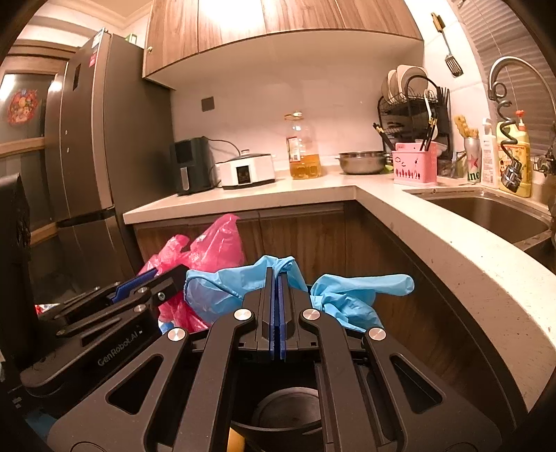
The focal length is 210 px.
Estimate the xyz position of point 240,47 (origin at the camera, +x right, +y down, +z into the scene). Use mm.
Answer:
(-174, -861, 773)

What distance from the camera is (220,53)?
0.80 m

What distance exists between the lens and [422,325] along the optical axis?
0.26 meters

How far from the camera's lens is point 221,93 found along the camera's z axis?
3.679ft

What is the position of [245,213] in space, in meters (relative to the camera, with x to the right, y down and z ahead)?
(-0.106, -0.028, 0.737)

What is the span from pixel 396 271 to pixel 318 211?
1.168ft

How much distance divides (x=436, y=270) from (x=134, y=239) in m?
1.09

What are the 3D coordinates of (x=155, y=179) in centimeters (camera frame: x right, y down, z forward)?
(-67.9, -23.8, 104.5)

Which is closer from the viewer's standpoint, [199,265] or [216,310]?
[216,310]

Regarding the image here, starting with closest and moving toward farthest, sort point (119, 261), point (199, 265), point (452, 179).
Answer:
point (199, 265)
point (452, 179)
point (119, 261)

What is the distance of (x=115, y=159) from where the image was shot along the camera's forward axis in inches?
28.88

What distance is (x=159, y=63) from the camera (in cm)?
76.7

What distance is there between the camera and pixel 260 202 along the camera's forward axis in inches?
27.66

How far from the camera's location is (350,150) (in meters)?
1.13

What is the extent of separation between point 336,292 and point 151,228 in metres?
0.89

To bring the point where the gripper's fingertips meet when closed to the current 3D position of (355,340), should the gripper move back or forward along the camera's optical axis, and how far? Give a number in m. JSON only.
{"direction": "back", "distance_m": 0.058}

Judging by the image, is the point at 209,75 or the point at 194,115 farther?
the point at 194,115

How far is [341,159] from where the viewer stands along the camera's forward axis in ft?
3.28

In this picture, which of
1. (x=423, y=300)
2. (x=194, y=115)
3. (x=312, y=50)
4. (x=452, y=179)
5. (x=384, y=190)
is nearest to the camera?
(x=423, y=300)

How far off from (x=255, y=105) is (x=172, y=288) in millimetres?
1241

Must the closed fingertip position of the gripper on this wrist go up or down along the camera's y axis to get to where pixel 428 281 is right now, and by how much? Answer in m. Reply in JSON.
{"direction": "down", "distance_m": 0.058}

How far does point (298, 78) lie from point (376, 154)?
25.49 inches

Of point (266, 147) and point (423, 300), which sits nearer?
point (423, 300)

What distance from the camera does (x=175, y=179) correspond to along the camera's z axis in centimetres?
103.8

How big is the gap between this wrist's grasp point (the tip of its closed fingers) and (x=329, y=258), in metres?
0.66

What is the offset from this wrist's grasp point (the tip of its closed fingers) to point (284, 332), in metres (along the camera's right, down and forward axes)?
(0.002, 0.008, -0.054)

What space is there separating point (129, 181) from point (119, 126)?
28.3 centimetres
